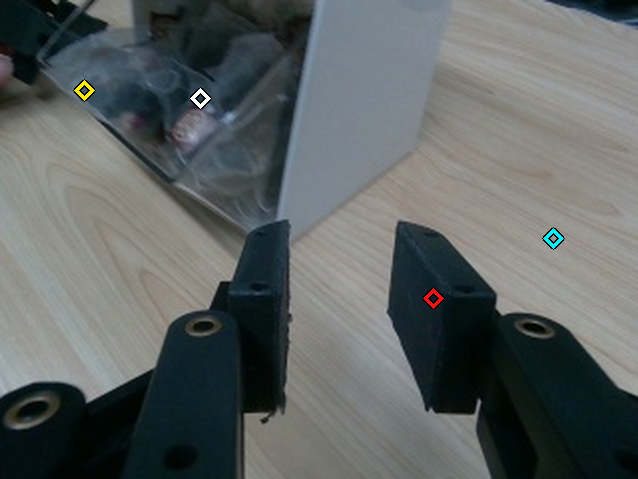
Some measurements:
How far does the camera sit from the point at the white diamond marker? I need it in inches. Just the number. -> 6.9
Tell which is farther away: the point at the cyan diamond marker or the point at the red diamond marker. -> point at the cyan diamond marker
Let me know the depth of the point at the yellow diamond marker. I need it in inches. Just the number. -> 7.6
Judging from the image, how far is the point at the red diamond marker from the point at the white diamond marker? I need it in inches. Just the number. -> 5.4
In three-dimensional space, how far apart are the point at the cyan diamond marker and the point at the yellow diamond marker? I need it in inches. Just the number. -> 10.0
